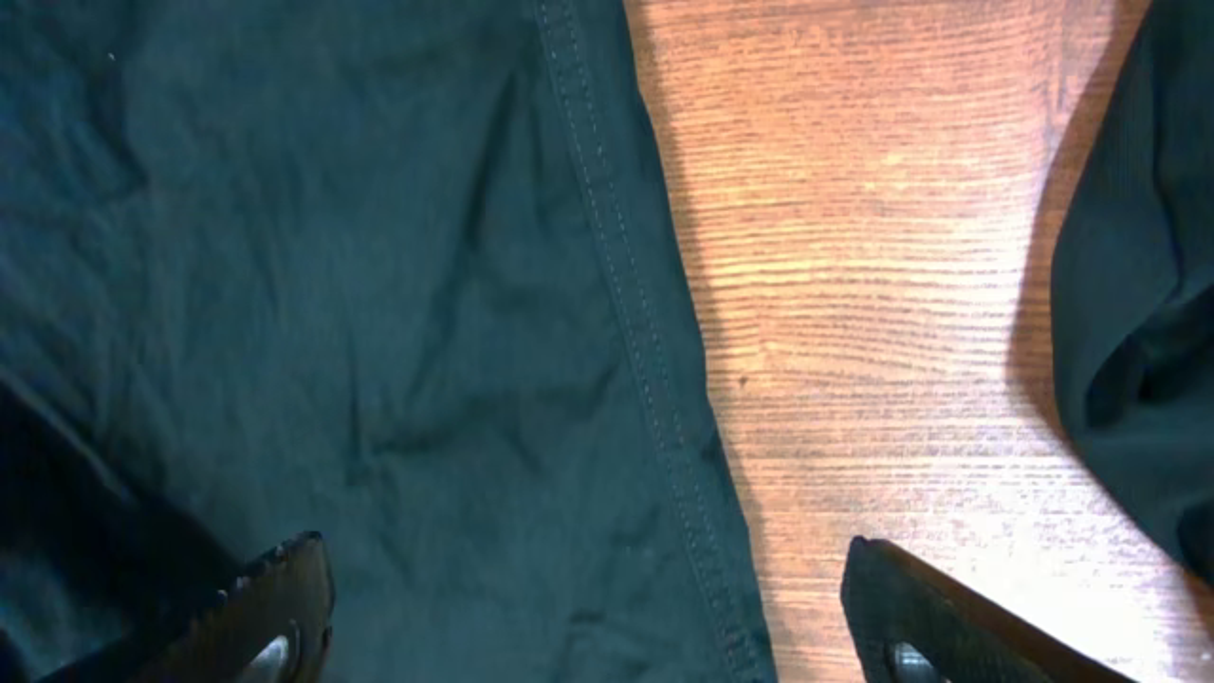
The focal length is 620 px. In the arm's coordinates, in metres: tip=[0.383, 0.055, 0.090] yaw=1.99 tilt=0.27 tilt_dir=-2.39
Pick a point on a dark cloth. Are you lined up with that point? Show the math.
Dark cloth: at (1131, 302)
Going straight down, the gripper lands at: (631, 398)
Error right in the picture ≈ 0.129 m
Error up in the picture ≈ 0.034 m
Picture right, in the arm's axes = (cos(yaw), sin(yaw)) = (cos(1.99), sin(1.99)) = (-0.407, 0.913)
Picture up, in the arm's axes = (-sin(yaw), cos(yaw)) = (-0.913, -0.407)
Move = error right × picture right + error up × picture up = 0.129 × (-0.407, 0.913) + 0.034 × (-0.913, -0.407) = (-0.084, 0.104) m
Goal = tip + move = (0.383, 0.055) + (-0.084, 0.104) = (0.299, 0.159) m
Length of the move = √((-0.084)² + 0.104²) = 0.134 m
Lined up (within 0.02 m)? 0.134 ≥ 0.02, so no
